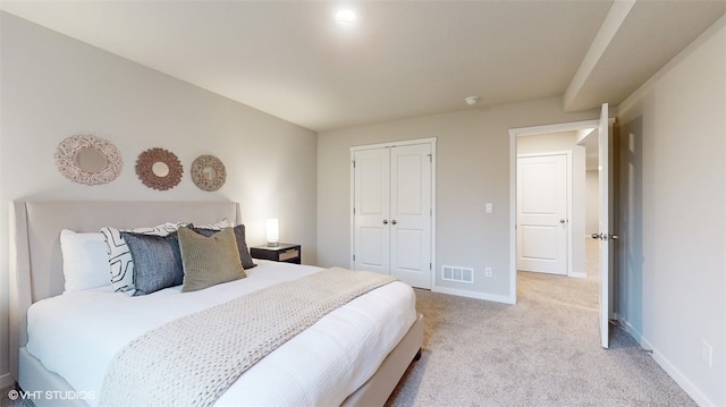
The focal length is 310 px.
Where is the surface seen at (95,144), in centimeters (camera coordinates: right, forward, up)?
(-202, 232, 45)

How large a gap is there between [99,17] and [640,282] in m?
4.49

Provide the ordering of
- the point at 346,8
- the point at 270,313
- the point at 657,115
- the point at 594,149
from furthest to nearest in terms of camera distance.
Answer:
the point at 594,149
the point at 657,115
the point at 346,8
the point at 270,313

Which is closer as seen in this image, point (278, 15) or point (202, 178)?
point (278, 15)

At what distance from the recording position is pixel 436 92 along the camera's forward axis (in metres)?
3.23

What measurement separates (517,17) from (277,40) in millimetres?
1619

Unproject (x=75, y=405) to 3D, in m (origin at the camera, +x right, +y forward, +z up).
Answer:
(-1.29, 1.38, -0.91)

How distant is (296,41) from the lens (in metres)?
2.23

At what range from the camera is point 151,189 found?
106 inches

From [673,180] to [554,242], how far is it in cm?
324

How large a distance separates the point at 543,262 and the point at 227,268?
4940mm

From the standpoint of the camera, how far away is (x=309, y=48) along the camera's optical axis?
2.33 metres

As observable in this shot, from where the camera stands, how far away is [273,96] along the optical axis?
132 inches

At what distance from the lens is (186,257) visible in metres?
2.08

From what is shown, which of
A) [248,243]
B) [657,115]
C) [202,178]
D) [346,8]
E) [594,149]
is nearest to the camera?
[346,8]

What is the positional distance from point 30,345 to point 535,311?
4.09 metres

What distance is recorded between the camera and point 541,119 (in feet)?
11.3

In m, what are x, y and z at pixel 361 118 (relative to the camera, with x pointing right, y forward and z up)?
(-0.02, 4.20, 1.16)

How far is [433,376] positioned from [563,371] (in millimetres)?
919

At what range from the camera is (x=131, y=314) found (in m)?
1.57

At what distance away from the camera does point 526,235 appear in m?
5.27

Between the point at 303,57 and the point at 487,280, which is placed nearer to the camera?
the point at 303,57
